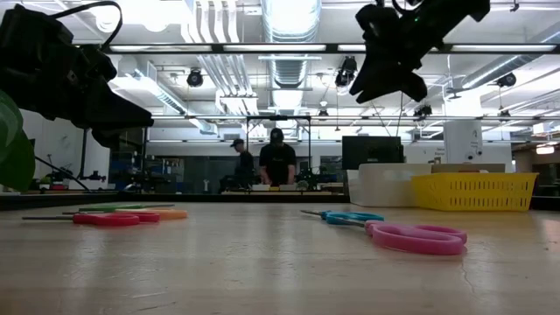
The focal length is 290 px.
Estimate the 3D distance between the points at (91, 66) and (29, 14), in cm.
9.6
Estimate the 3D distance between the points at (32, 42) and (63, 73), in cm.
12.3
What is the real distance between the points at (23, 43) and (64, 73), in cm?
12.3
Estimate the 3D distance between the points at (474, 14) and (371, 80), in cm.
17.4
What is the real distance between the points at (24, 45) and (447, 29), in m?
0.583
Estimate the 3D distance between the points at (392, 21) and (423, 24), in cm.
7.5
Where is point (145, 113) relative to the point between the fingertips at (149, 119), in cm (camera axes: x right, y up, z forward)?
0.1, 0.7, -1.2
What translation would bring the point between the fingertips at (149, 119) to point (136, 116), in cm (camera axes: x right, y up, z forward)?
-0.9, 0.1, -1.8
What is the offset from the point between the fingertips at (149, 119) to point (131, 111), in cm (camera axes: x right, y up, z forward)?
-1.5, 0.8, -2.0
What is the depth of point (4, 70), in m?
0.371
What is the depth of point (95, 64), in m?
0.409
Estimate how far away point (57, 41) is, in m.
0.411
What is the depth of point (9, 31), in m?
0.377
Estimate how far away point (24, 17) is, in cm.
38.0
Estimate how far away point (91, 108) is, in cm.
37.1
